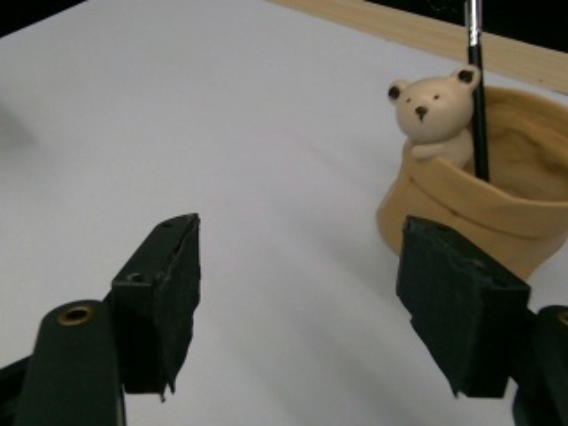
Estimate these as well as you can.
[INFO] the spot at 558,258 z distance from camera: 210 mm
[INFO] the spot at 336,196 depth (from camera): 249 mm
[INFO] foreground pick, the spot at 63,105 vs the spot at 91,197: the spot at 91,197
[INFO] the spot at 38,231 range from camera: 254 mm
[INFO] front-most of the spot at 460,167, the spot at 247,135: the spot at 460,167
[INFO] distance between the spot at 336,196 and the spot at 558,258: 123 mm
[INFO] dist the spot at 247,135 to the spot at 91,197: 124 mm
